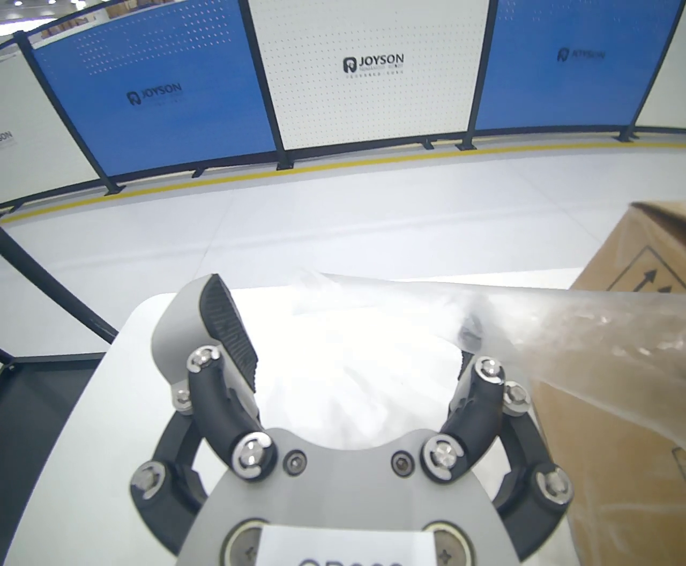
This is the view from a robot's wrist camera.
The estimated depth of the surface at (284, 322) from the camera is 286mm.
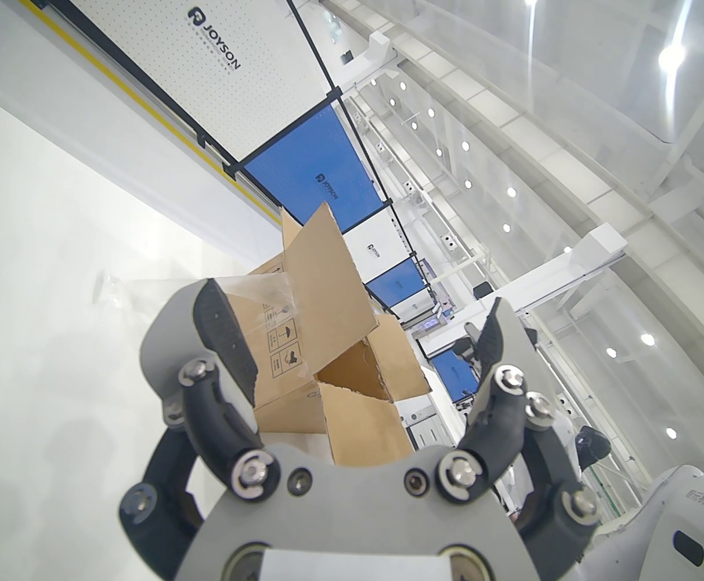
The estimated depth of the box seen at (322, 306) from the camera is 369mm.
